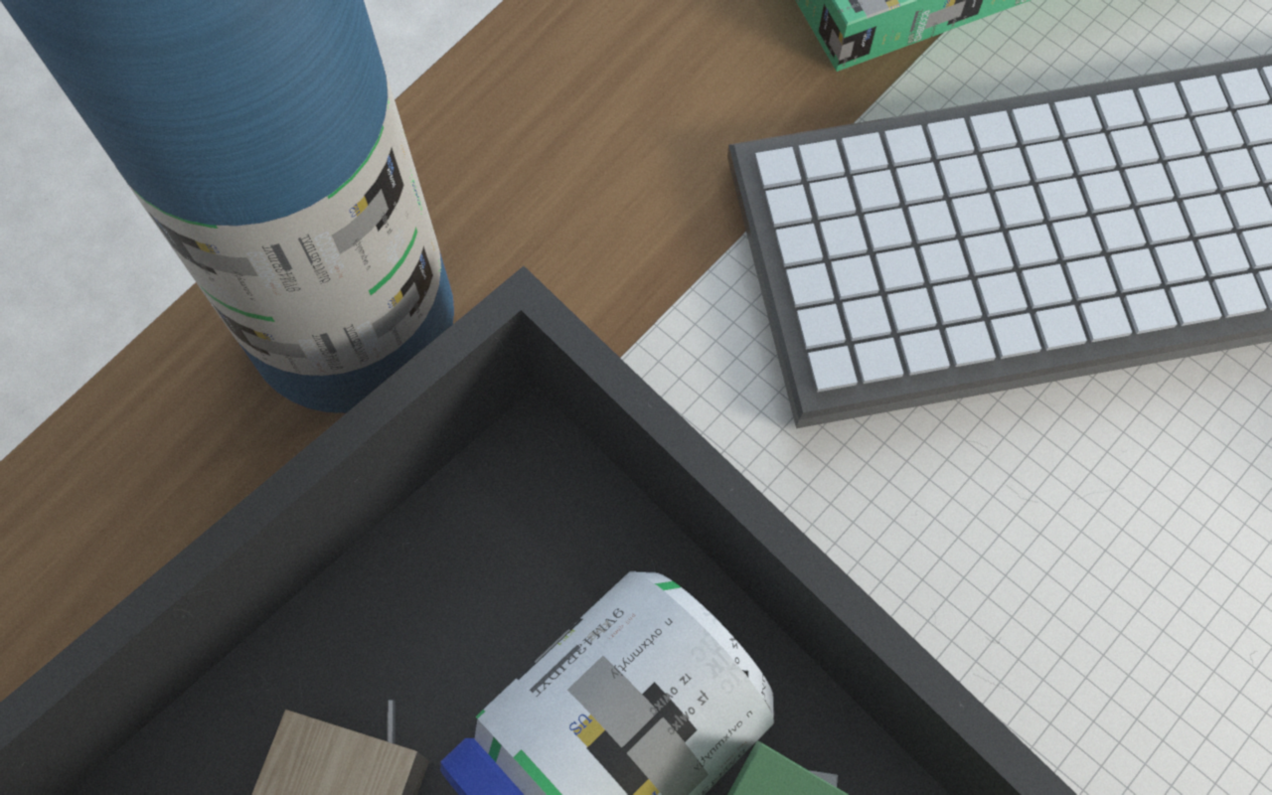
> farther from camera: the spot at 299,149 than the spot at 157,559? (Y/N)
N
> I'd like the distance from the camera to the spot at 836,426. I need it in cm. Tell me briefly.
Approximately 53.1 cm.
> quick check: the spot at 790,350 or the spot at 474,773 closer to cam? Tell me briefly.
The spot at 474,773 is nearer the lens.
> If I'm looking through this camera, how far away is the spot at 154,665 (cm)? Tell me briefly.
It's roughly 45.3 cm from the lens.
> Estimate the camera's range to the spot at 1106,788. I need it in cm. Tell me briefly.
That's 47.9 cm.
